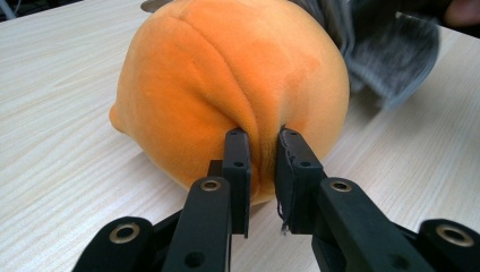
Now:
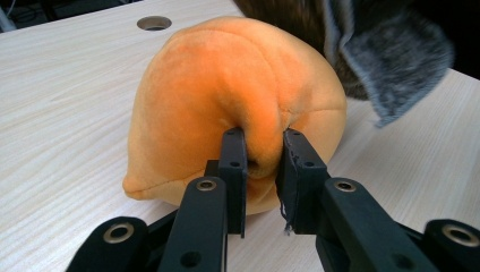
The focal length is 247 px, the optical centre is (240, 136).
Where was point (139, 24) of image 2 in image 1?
[143, 7]
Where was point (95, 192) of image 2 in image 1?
[103, 176]
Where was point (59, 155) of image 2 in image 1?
[65, 140]
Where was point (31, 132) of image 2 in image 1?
[35, 117]
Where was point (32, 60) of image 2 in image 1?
[35, 47]
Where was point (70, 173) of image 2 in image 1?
[77, 158]
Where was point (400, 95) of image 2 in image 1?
moved
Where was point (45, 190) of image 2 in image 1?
[52, 176]
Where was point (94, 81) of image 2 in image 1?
[98, 65]
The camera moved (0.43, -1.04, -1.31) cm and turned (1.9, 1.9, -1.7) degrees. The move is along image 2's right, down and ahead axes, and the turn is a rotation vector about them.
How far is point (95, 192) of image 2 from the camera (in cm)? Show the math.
Match in image 1: (103, 176)
Lens distortion: small
Corrected for the turn = (103, 176) rotated by (-1.9, -1.9, 1.7) degrees = (90, 181)
Disparity in y = 181 - 192 = -11 px
Pixels from centre = 181 - 136 = 45 px
Depth = (focal length * move down - pixels from centre * move ahead) / disparity = (247 * (-1.04) - 45 * (-1.31)) / (-11) = (-256.88 - (-58.95)) / (-11) = -197.93 / (-11) = 18.0 cm
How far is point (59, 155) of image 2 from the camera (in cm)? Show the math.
Match in image 1: (65, 140)
Lens distortion: small
Corrected for the turn = (65, 140) rotated by (-1.9, -1.9, 1.7) degrees = (52, 143)
Disparity in y = 143 - 155 = -12 px
Pixels from centre = 143 - 136 = 7 px
Depth = (focal length * move down - pixels from centre * move ahead) / disparity = (247 * (-1.04) - 7 * (-1.31)) / (-12) = (-256.88 - (-9.17)) / (-12) = -247.71 / (-12) = 20.6 cm
